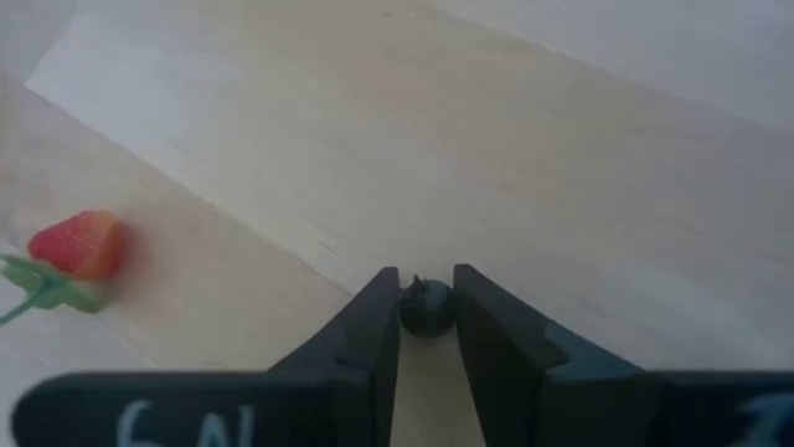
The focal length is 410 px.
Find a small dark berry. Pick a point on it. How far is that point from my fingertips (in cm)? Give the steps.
Where the fingertips would meet: at (435, 292), depth: about 10.9 cm
Small dark berry: at (426, 308), depth: about 9.4 cm
Ahead = object depth - fingertip depth = 9.4 - 10.9 = -1.5 cm
Right of the fingertips: about -0.4 cm
Down from the fingertips: about 0.1 cm
Straight-line distance = sqrt(ahead^2 + right^2 + down^2) = sqrt((-1.5)^2 + (-0.4)^2 + 0.1^2) = 1.6 cm
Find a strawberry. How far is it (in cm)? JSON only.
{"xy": [76, 246], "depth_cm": 11.8}
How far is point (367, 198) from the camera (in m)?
0.109
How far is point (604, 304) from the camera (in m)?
0.092
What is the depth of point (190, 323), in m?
0.112
